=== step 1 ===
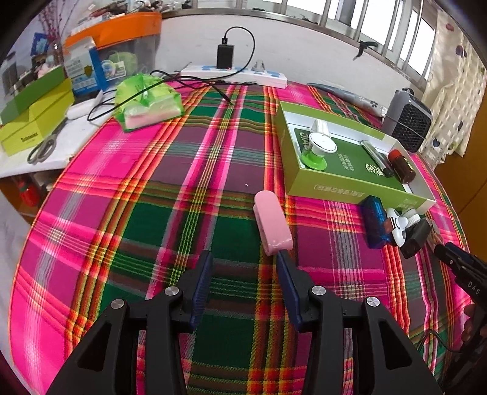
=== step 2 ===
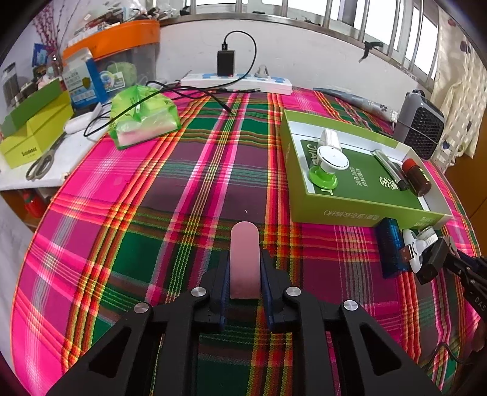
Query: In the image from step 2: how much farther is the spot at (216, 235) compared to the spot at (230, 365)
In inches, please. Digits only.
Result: 2.2
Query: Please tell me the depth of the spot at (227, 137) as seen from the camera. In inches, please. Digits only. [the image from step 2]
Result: 8.8
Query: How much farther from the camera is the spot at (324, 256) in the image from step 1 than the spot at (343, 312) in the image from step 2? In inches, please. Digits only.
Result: 3.2
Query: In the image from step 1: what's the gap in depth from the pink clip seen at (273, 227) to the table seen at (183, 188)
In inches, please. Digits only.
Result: 1.5
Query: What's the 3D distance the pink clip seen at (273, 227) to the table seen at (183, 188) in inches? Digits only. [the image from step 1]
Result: 3.5
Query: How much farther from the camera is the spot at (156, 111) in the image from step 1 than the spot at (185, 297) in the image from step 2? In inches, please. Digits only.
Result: 5.3
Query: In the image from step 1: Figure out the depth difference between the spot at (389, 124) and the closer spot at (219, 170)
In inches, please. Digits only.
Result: 3.1
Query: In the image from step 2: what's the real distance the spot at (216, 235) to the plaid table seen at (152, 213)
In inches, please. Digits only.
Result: 2.4
